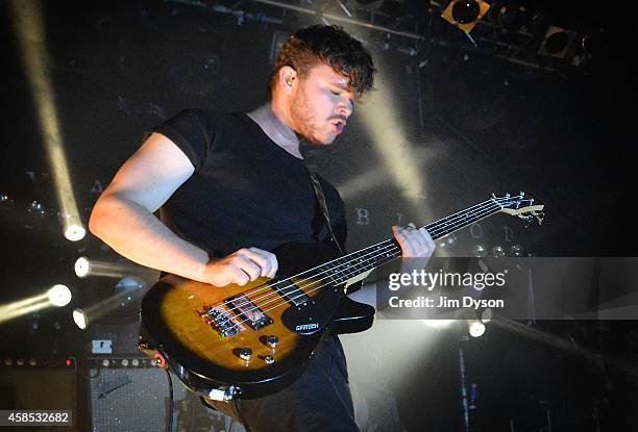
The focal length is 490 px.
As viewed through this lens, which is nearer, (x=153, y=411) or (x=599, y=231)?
(x=153, y=411)

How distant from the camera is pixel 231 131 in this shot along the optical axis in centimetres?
227

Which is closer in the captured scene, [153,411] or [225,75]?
[153,411]

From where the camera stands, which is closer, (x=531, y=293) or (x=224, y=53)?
(x=224, y=53)

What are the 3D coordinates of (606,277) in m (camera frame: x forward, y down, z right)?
(6.79, 0.85, 3.96)

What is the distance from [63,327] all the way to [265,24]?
3.62 m

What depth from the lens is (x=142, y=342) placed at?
1609 mm

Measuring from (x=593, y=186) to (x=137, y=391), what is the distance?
6.69m

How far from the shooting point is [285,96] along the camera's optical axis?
2.68 metres

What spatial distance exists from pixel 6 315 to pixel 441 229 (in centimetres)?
376

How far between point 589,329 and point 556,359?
596 millimetres

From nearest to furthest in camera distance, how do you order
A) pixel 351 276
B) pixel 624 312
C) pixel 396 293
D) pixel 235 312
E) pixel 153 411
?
pixel 235 312, pixel 351 276, pixel 396 293, pixel 153 411, pixel 624 312

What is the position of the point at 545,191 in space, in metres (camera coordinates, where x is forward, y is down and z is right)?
(7.20, -0.37, 3.31)

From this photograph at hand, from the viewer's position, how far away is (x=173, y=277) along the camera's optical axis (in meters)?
1.82

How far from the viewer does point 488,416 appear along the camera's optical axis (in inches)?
235

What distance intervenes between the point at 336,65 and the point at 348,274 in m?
1.14

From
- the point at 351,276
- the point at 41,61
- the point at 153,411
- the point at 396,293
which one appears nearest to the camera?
the point at 351,276

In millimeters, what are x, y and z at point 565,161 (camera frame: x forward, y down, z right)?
(7059, -777, 3533)

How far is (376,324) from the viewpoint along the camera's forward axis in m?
5.52

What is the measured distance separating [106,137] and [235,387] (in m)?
4.55

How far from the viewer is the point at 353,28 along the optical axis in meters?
5.53

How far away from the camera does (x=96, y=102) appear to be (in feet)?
17.0

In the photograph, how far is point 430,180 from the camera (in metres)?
6.66
